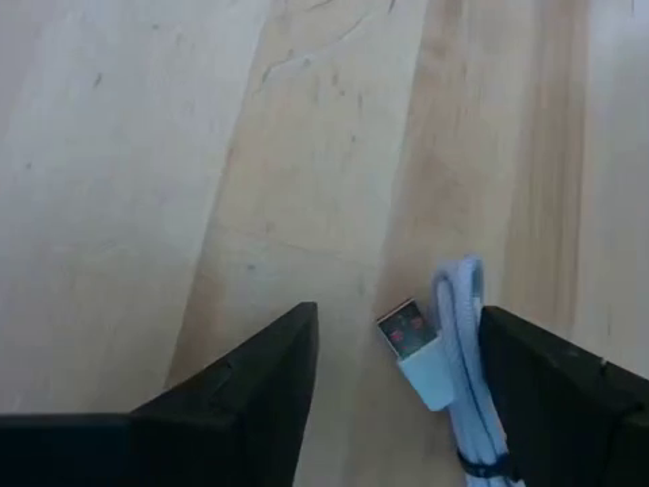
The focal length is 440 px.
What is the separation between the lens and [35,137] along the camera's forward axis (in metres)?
0.09

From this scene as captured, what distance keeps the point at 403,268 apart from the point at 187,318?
0.185 feet

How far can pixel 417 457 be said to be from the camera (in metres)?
0.12

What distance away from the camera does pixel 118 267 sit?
94mm

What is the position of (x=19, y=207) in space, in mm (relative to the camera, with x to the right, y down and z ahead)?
(-59, -7, 89)

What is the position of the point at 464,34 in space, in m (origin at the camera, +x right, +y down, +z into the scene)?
(0.044, -0.065, 0.133)

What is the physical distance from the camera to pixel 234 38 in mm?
108

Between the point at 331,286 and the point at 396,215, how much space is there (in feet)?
0.09

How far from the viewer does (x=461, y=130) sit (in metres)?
0.13

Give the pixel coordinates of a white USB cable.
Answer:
[460, 392]

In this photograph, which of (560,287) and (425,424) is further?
(560,287)

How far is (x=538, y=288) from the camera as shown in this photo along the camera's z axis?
137 mm

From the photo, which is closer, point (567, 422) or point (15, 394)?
point (567, 422)

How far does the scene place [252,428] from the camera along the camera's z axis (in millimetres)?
64

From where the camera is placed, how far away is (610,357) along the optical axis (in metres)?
0.14

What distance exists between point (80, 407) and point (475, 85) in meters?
0.13

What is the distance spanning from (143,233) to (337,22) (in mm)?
75
